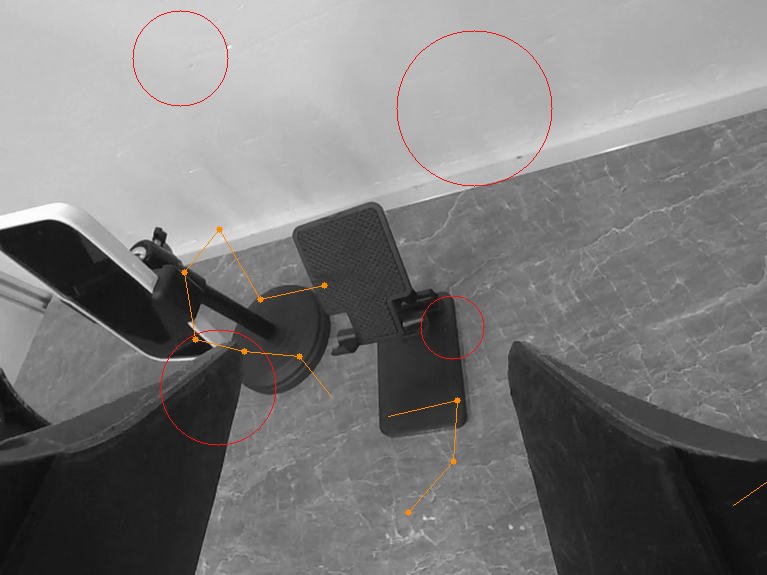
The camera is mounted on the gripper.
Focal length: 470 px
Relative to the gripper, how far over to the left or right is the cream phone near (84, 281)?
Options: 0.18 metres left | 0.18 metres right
0.18 metres left
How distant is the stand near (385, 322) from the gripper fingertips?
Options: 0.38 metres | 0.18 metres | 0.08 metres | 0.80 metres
0.18 metres
